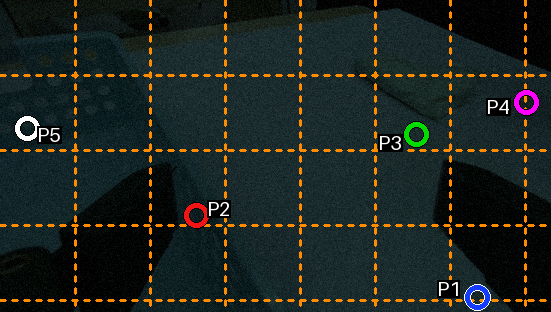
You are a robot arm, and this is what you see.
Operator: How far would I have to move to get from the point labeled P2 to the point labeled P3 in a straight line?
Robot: The point labeled P2 and the point labeled P3 sit about 25.8 centimetres from each other.
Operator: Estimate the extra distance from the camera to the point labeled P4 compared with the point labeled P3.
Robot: How much farther the point labeled P4 is than the point labeled P3 from the camera: 7.4 centimetres.
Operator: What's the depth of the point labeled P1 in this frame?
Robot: The distance from the camera to the point labeled P1 comes out to 18.5 centimetres.
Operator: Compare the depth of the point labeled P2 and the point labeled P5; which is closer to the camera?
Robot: Measured from the camera, the closer of the point labeled P2 and the point labeled P5 is the point labeled P2.
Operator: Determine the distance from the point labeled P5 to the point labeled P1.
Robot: A string stretched from the point labeled P5 to the point labeled P1 would measure 35.8 centimetres.
